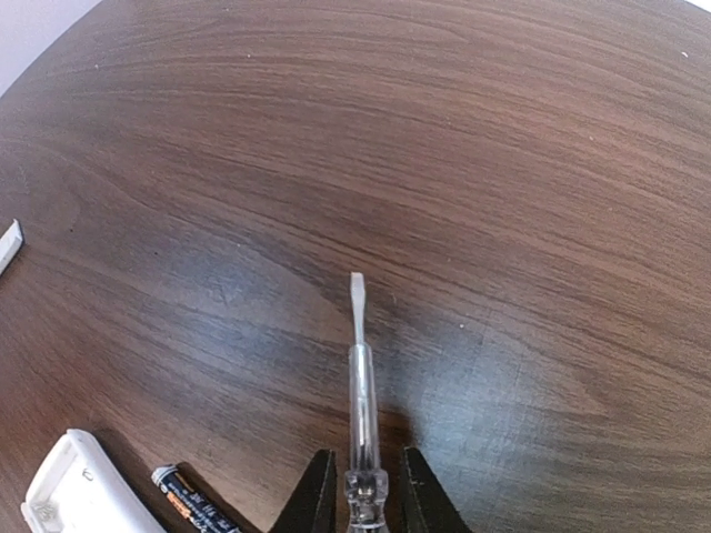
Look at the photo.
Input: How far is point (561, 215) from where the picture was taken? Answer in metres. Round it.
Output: 0.13 metres
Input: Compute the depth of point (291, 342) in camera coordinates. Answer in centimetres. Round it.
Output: 13 centimetres
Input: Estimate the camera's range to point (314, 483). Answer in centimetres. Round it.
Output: 7 centimetres
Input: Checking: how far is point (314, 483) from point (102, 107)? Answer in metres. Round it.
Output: 0.29 metres
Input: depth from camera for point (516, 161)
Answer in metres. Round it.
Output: 0.15 metres
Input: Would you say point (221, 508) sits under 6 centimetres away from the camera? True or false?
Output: False
